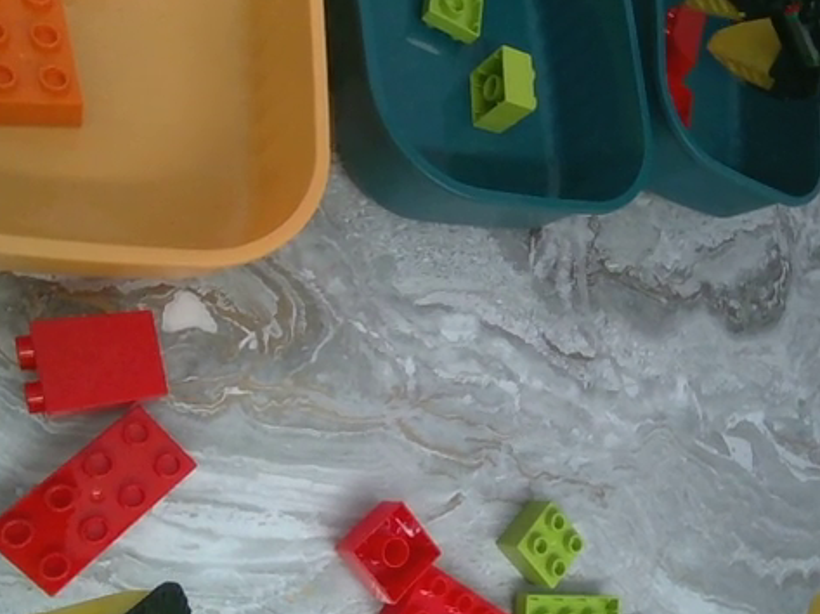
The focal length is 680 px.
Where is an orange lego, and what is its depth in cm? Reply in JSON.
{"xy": [13, 16], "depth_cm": 24.2}
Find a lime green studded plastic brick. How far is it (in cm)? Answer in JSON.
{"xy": [540, 542], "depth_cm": 34.0}
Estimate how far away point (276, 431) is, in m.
0.29
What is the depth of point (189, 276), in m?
0.27
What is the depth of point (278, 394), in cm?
29.8
